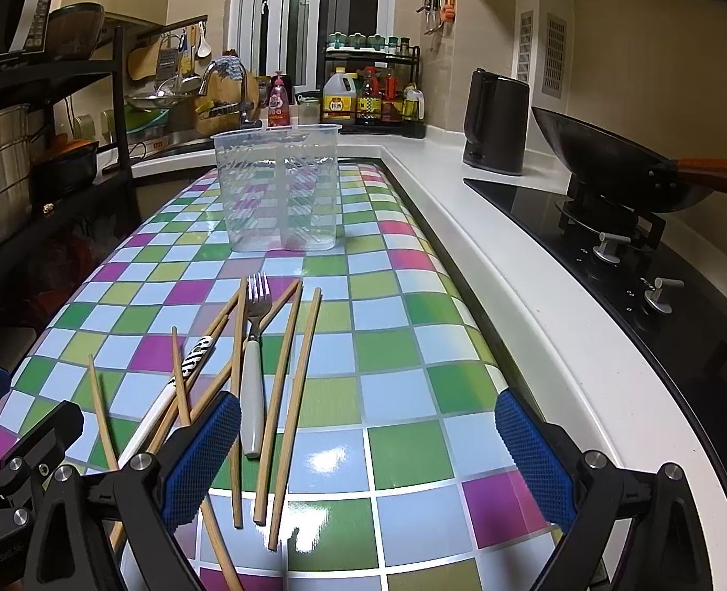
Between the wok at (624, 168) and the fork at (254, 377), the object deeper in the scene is the wok.
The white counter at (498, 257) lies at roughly 29.1 cm from the camera.
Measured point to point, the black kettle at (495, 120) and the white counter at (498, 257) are 51.7 cm apart.
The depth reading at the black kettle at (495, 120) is 61.5 cm.
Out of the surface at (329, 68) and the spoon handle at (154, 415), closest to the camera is the spoon handle at (154, 415).
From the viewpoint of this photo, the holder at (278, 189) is 36.1 cm away.
